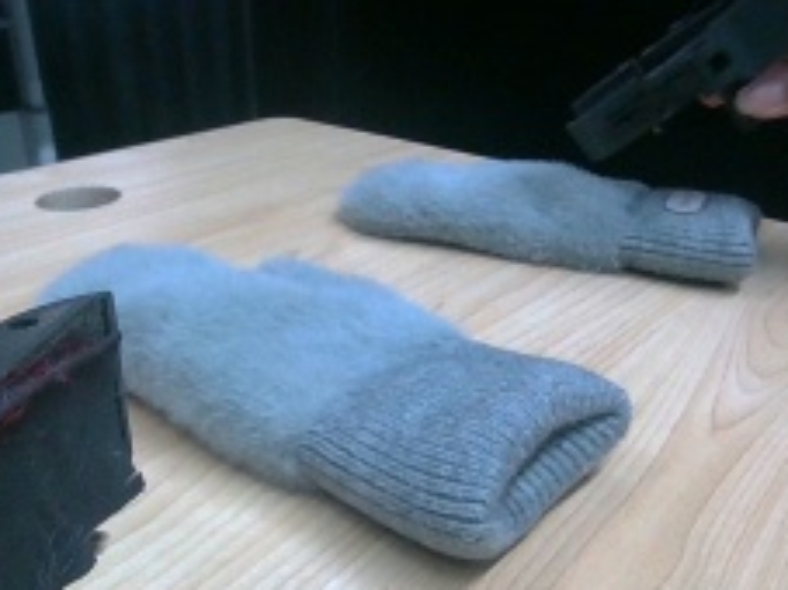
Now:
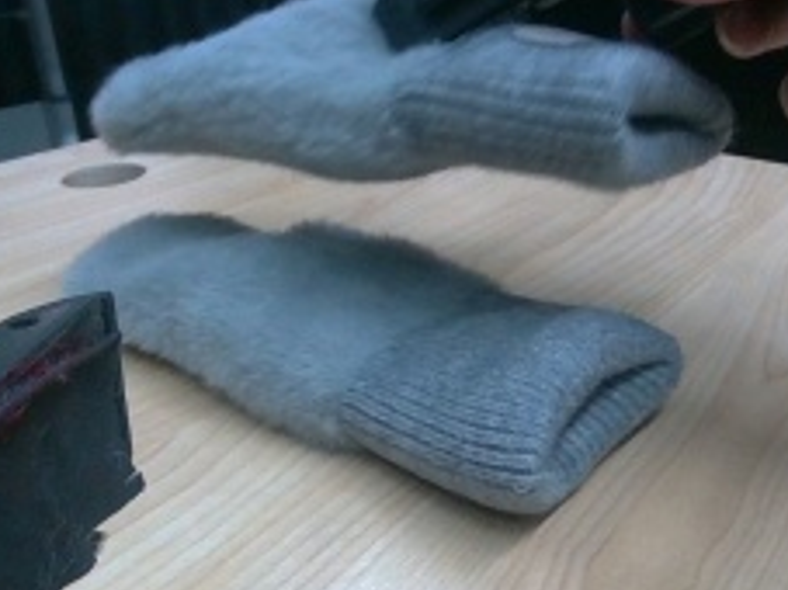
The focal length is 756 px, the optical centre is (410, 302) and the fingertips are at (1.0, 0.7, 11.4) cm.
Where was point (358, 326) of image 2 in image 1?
[321, 369]
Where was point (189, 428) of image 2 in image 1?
[151, 463]
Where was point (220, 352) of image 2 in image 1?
[185, 389]
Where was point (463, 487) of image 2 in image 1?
[414, 533]
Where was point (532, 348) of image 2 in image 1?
[486, 399]
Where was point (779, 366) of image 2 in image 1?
[726, 417]
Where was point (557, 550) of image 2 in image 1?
out of view
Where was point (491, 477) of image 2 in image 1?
[440, 525]
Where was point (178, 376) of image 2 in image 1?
[143, 410]
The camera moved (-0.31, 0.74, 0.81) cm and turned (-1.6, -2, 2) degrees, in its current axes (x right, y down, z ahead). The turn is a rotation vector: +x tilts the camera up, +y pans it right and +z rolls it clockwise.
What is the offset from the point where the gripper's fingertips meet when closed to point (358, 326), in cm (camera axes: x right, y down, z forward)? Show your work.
Same point in image 1: (321, 369)
Lens distortion: small
Corrected for the turn = (321, 369) rotated by (1.6, 2, -2) degrees = (350, 350)
Disparity in y = 350 - 326 = 24 px
Pixels from centre = 350 - 302 = 48 px
Depth = (focal length * move down - pixels from centre * move ahead) / disparity = (756 * 0.74 - 48 * 0.81) / 24 = (559.44 - 38.88) / 24 = 520.56 / 24 = 21.7 cm
Right of the camera = (x - centre x) * depth / focal length = (358 - 410) * 21.7 / 756 = -1.5 cm
Down from the camera = (y - centre y) * depth / focal length = (326 - 302) * 21.7 / 756 = 0.7 cm
Offset = (right, down, depth) - fingertips = (-1.5, 0.7, 21.7) - (1.0, 0.7, 11.4) = (-2.5, 0.0, 10.3) cm
Between the fingers? no
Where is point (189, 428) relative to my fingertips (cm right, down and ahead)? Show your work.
Same point in image 1: (151, 463)
Lens distortion: small
Corrected for the turn = (151, 463) rotated by (1.6, 2, -2) degrees = (187, 448)
Disparity in y = 448 - 428 = 20 px
Pixels from centre = 448 - 302 = 146 px
Depth = (focal length * move down - pixels from centre * move ahead) / disparity = (756 * 0.74 - 146 * 0.81) / 20 = (559.44 - 118.26) / 20 = 441.18 / 20 = 22.1 cm
Right of the camera = (x - centre x) * depth / focal length = (189 - 410) * 22.1 / 756 = -6.5 cm
Down from the camera = (y - centre y) * depth / focal length = (428 - 302) * 22.1 / 756 = 3.7 cm
Offset = (right, down, depth) - fingertips = (-6.5, 3.7, 22.1) - (1.0, 0.7, 11.4) = (-7.5, 3.0, 10.7) cm
Between the fingers? no
